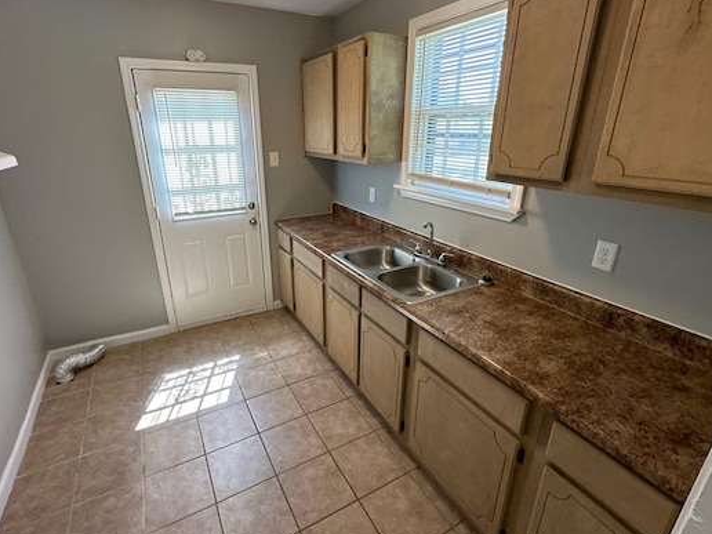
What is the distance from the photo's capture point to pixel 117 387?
2.28 meters

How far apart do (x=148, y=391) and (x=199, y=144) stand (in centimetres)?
179

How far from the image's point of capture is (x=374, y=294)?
5.96ft

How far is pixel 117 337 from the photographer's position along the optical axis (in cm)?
266

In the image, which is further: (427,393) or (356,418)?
(356,418)

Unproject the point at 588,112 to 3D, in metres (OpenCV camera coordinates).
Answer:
(0.70, -0.48, 1.12)

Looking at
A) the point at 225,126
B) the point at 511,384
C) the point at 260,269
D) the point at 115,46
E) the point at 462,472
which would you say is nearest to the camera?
the point at 511,384

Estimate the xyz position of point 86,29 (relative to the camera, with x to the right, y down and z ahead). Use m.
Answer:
(-1.68, -1.48, 2.00)

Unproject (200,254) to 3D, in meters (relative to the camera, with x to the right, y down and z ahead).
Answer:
(-1.30, -0.11, 2.81)

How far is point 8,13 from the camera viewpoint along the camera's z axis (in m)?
1.79

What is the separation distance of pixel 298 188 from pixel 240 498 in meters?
2.26

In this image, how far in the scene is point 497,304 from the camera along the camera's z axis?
166 centimetres

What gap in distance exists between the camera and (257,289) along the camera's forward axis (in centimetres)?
318

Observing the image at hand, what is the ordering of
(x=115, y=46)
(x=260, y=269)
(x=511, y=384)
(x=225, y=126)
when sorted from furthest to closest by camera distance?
(x=260, y=269), (x=225, y=126), (x=115, y=46), (x=511, y=384)

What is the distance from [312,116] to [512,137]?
180 cm

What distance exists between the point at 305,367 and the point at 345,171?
1.64m

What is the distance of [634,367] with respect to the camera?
1.26 meters

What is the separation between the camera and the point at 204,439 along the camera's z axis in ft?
6.39

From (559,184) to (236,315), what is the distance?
272 cm

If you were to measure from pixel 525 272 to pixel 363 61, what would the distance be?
59.1 inches

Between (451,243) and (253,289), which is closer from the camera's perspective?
(451,243)

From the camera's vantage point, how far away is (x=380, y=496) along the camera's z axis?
1716 millimetres
